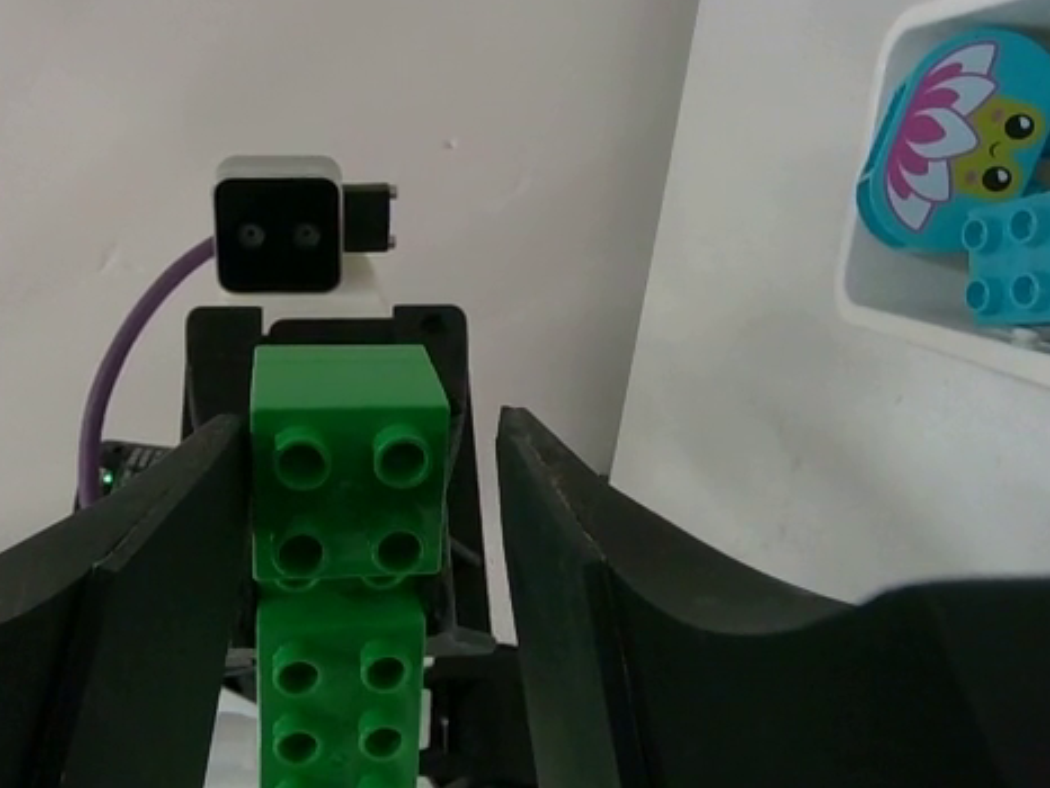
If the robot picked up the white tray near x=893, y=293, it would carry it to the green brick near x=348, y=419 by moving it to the left in the frame.
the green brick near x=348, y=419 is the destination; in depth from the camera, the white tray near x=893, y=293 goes closer
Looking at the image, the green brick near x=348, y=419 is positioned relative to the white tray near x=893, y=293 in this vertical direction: down.
